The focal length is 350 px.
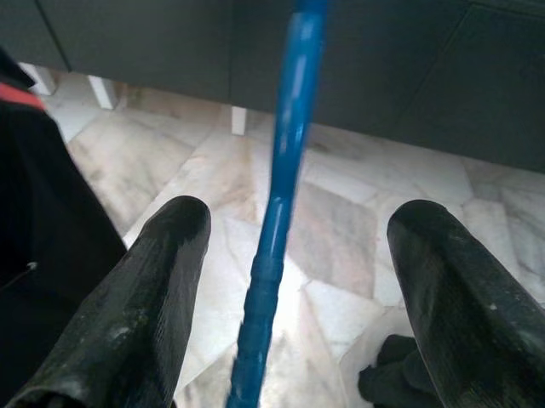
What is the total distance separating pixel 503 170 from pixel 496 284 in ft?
3.71

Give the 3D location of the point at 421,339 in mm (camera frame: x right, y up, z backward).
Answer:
(34, -32, -81)

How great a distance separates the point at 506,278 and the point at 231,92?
0.72 meters

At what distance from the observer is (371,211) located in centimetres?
87.5

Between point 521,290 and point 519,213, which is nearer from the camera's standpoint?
point 521,290

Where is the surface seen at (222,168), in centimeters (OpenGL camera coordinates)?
(-13.6, 9.7, -89.1)

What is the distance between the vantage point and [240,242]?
2.642ft

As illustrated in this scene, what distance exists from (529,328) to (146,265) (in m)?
0.07

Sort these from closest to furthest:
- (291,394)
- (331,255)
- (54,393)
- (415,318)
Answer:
(54,393), (415,318), (291,394), (331,255)

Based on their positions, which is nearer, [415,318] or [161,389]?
[161,389]

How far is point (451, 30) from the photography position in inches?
20.50

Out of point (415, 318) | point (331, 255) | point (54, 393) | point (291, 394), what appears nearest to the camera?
point (54, 393)

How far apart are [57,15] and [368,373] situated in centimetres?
92.1

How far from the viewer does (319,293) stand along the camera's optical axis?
766mm

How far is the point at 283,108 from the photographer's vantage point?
3.81 inches

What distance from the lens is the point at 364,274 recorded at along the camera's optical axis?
0.80 meters

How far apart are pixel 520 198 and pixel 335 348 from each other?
687 mm

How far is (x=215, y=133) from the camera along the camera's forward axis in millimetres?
938

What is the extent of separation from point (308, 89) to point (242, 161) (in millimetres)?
820

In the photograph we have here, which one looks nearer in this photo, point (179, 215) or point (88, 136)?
point (179, 215)

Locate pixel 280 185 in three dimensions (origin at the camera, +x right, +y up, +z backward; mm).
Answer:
(1, 6, -94)

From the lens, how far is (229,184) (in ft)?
2.86

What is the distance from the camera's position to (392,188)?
2.997ft
